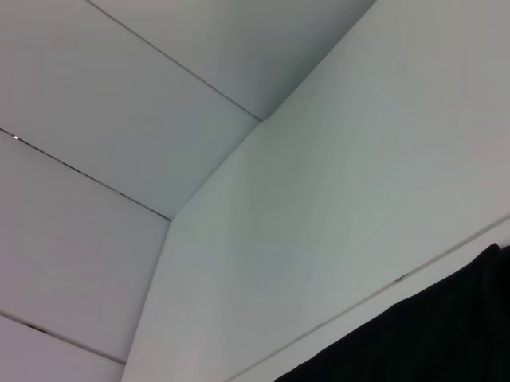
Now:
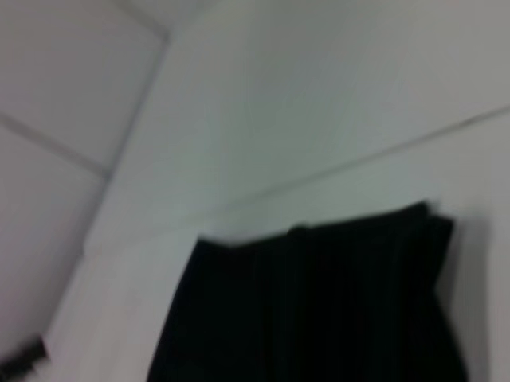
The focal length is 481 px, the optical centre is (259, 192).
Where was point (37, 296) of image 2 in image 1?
out of view
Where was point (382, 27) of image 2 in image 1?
[333, 200]
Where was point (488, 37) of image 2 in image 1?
[408, 203]
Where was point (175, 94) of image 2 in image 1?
[178, 272]
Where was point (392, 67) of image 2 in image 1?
[344, 233]
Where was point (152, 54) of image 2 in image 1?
[156, 238]
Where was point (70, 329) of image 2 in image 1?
out of view
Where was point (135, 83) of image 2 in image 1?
[142, 267]
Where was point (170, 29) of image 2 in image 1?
[170, 215]
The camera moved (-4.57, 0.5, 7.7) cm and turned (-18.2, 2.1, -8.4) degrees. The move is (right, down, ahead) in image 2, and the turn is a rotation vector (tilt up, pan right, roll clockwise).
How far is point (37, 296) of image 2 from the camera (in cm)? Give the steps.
In image 1: out of view, so can't triangulate
Depth by eye ≈ 80.8 cm
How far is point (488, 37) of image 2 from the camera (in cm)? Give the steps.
In image 1: (408, 203)
Lens distortion: small
Without the rotation = (408, 203) rotated by (18.2, -2.1, 8.4) degrees = (402, 69)
Parallax in x = 402 − 488 = -86 px
Pixels from centre = 402 − 259 = 143 px
Depth = (focal length × move right − pixels from centre × move ahead) / parallax = (481 × (-4.57) − 143 × 7.7) / (-86) = (-2198.17 − 1101.1) / (-86) = -3299.27 / (-86) = 38.4 cm
